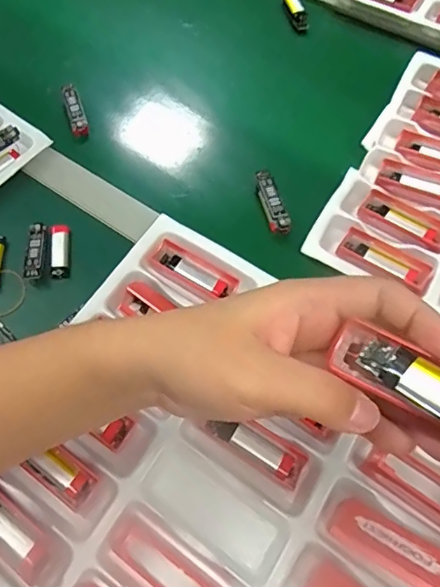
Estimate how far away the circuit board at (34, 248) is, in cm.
47.8
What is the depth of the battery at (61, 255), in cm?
48.3
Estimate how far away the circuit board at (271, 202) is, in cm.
50.5
